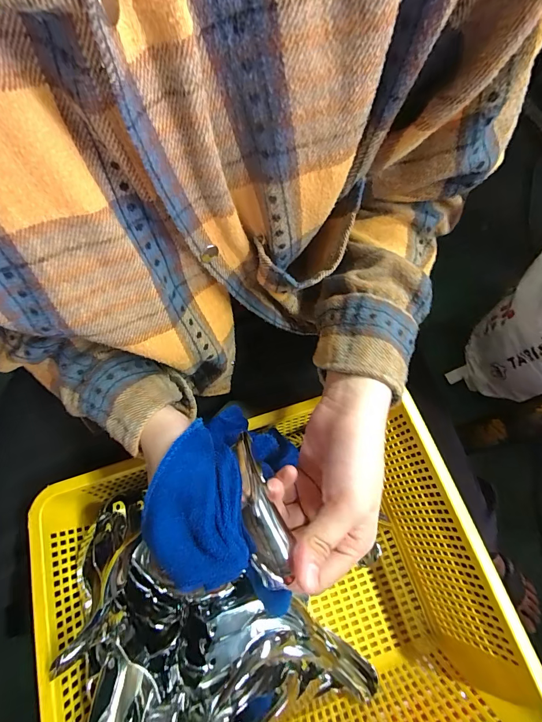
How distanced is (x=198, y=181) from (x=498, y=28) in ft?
0.527

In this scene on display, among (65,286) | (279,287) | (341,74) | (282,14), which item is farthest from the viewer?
(279,287)

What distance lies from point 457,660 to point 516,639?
11.2 centimetres

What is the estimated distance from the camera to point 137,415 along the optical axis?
26.2cm

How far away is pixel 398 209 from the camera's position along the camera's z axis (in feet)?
1.006

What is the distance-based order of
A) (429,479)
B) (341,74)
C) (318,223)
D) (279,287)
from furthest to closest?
(429,479) > (279,287) > (318,223) > (341,74)

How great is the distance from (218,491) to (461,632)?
0.322m

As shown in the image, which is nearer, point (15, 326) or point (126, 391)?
point (15, 326)

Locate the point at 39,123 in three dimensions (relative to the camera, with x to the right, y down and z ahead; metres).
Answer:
(-0.105, -0.108, 0.161)

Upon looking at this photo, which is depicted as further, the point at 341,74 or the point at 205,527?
the point at 205,527

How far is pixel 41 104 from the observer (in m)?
0.161

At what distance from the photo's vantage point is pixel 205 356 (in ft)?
1.000

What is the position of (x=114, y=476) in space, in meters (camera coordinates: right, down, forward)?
(-0.152, 0.112, 0.345)

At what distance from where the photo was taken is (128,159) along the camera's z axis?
0.182 meters

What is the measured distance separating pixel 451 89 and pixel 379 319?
14.1 cm

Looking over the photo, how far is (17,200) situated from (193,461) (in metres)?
0.178

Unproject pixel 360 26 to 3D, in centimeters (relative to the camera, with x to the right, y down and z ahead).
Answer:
(3.8, -14.2, 15.1)

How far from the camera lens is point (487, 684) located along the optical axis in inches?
12.93

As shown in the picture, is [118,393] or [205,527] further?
[118,393]

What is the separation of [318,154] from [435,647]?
0.493m

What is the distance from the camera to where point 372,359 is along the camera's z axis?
10.28 inches

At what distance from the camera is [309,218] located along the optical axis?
24.4 centimetres

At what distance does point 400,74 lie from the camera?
0.179 meters
